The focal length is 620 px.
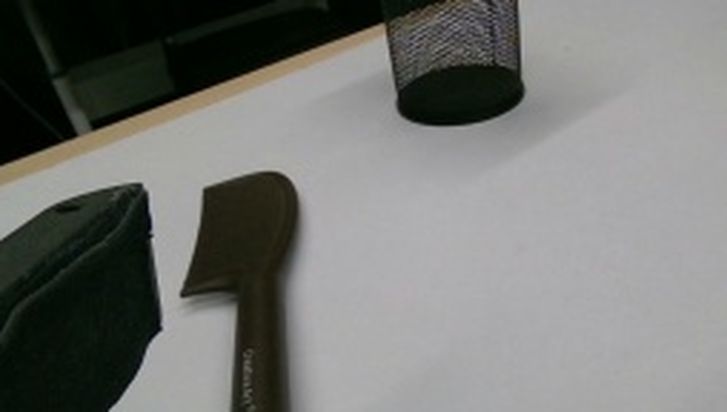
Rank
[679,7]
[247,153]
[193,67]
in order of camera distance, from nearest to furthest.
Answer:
[247,153] < [679,7] < [193,67]

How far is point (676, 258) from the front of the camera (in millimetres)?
232

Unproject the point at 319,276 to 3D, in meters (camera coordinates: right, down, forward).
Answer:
(-0.018, 0.030, 0.265)

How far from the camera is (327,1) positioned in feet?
5.608

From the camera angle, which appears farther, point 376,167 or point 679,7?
point 679,7

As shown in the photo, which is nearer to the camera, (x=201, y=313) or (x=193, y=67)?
(x=201, y=313)

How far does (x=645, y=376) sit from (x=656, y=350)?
0.50 inches

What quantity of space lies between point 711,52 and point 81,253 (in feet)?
1.416

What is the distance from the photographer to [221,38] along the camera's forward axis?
1448mm

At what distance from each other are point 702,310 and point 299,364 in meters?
0.143

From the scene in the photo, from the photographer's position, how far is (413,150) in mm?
350

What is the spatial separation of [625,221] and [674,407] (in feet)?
0.328

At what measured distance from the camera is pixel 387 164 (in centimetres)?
34.2

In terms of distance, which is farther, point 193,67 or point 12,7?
point 12,7

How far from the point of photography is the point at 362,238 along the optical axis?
11.16 inches

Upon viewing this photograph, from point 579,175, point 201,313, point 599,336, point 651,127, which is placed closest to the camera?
point 599,336

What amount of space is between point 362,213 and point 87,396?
0.752ft

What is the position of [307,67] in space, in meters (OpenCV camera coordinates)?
(-0.045, -0.114, 0.515)

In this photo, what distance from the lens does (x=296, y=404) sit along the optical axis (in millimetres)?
207

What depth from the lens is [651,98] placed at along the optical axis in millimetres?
355

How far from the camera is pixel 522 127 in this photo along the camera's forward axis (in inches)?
13.87

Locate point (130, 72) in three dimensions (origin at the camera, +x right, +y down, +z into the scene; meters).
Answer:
(-0.604, -0.347, 1.663)

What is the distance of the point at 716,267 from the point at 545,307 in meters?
0.068
